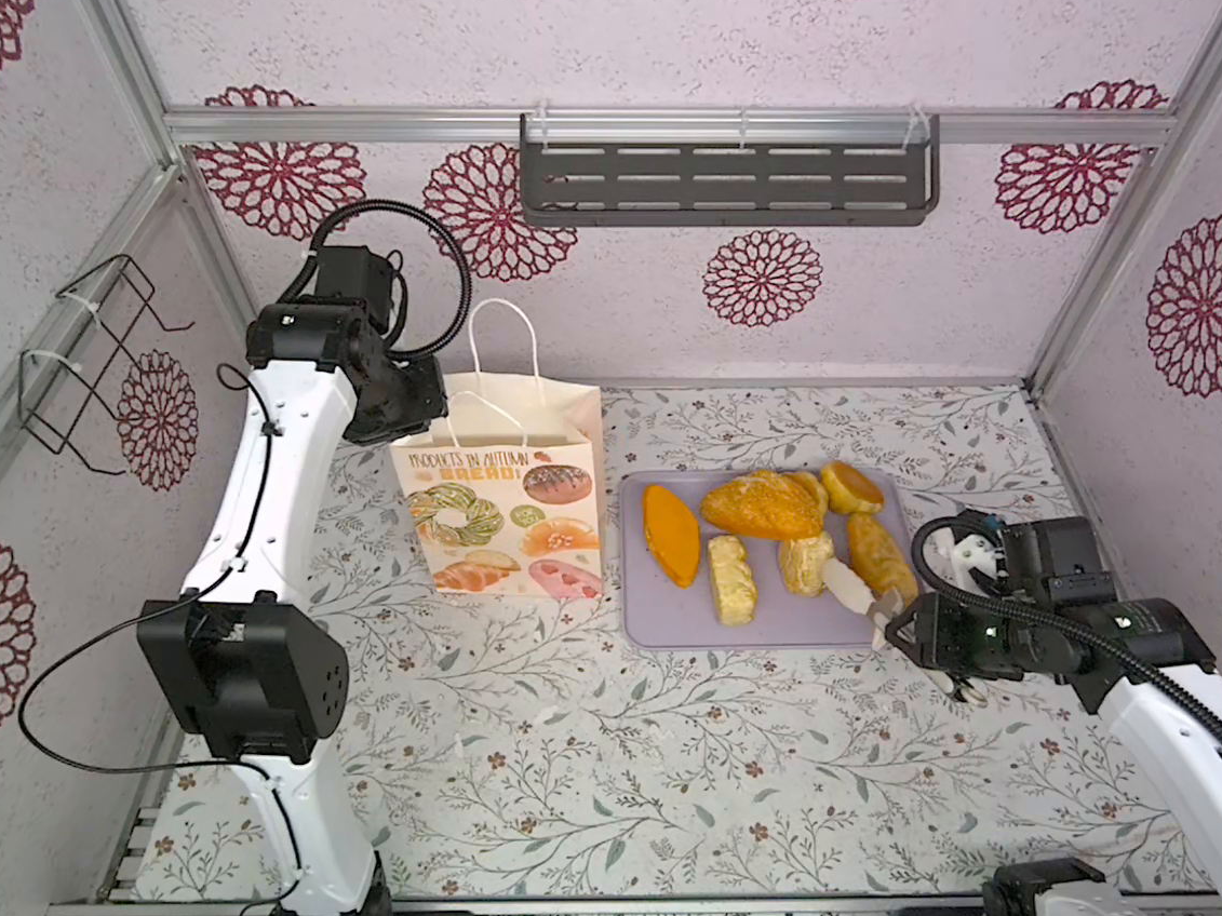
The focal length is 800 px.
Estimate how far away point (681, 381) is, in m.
1.272
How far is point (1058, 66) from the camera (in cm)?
91.2
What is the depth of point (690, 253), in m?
1.115
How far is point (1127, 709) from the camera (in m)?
0.515
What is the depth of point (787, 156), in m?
0.971
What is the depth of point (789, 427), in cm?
118.8
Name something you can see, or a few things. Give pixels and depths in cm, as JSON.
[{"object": "printed paper bakery bag", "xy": [507, 500], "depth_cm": 87.2}, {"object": "pale yellow fake bread stick", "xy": [736, 579], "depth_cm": 95.8}, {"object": "orange oval fake bread", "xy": [673, 534], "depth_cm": 101.8}, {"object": "large orange twisted bread", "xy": [767, 503], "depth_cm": 97.5}, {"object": "round orange fake bun", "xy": [849, 493], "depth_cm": 103.9}]
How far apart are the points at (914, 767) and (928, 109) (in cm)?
74.6
